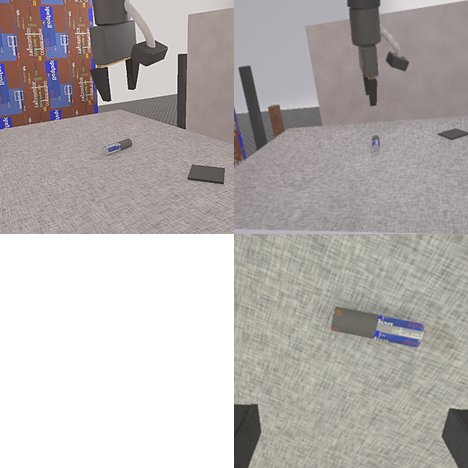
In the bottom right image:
finger-to-battery gap ... 9.4 cm.
